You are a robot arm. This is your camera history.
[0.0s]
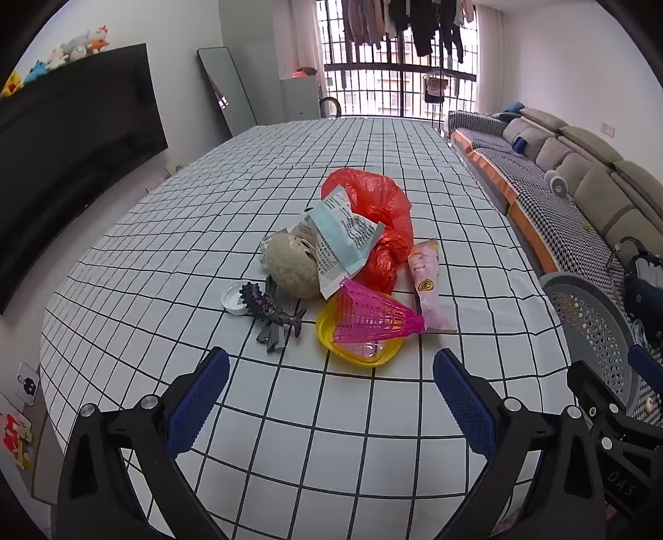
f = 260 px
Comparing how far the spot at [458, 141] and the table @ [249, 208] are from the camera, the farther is the spot at [458, 141].
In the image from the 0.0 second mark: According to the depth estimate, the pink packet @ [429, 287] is 8.1 inches from the camera.
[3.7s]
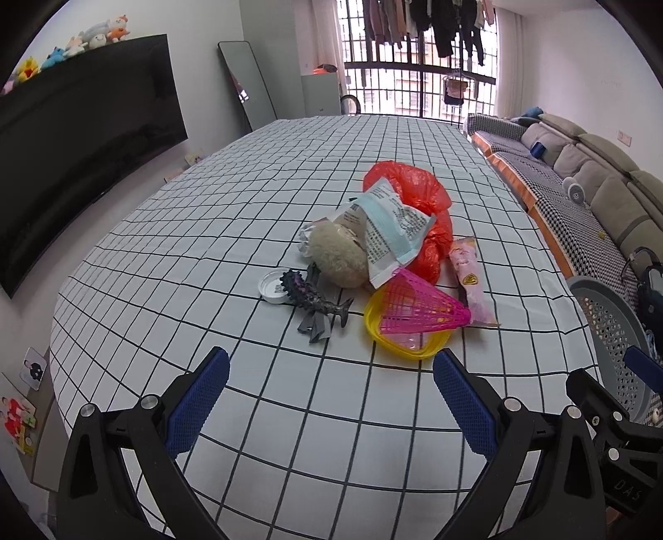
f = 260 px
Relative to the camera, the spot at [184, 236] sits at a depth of 13.8 inches.
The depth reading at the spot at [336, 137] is 25.9 inches.
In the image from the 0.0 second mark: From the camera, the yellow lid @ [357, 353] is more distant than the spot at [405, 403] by 1.3 inches.
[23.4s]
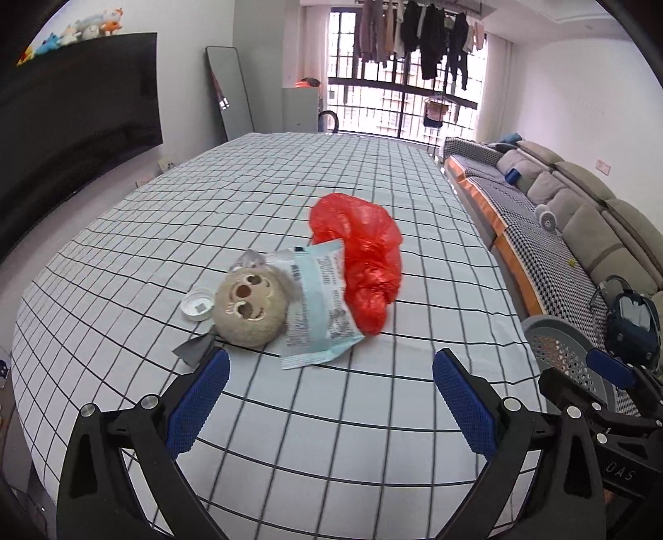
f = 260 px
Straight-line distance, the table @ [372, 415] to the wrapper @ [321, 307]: 3.8 inches.
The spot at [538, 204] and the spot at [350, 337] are 83.0 inches apart.
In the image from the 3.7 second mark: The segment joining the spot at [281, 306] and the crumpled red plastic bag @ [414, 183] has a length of 7.2 inches.
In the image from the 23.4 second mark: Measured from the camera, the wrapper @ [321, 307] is 8.0 inches away.
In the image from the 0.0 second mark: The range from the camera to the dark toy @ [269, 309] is 8.5 inches.
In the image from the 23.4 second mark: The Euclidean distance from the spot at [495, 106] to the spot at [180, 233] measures 160.0 inches.
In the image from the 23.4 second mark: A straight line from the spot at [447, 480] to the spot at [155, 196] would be 28.2 inches long.
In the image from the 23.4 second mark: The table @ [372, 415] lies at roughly 7.0 inches from the camera.
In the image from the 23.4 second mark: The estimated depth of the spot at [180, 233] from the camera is 14.0 inches.
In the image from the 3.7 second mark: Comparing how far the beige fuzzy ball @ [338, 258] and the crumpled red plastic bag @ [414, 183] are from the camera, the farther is the crumpled red plastic bag.
